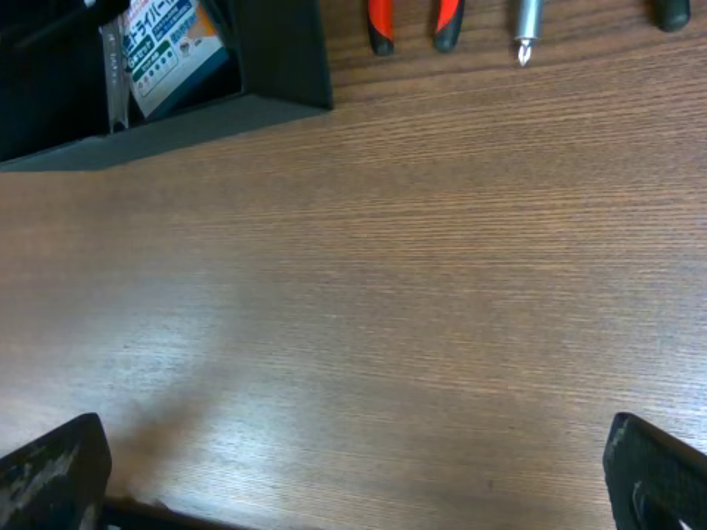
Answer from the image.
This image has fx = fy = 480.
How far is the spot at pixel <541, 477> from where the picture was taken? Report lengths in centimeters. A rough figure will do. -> 28 centimeters or so.
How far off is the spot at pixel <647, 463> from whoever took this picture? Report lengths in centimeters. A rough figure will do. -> The depth is 8 centimeters.
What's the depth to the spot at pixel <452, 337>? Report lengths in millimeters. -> I'd estimate 282 millimeters.
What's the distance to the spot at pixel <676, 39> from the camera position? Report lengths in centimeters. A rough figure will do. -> Roughly 21 centimeters from the viewpoint.
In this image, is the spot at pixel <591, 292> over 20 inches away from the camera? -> No.
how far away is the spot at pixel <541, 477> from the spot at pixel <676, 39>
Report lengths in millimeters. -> It's about 239 millimeters.
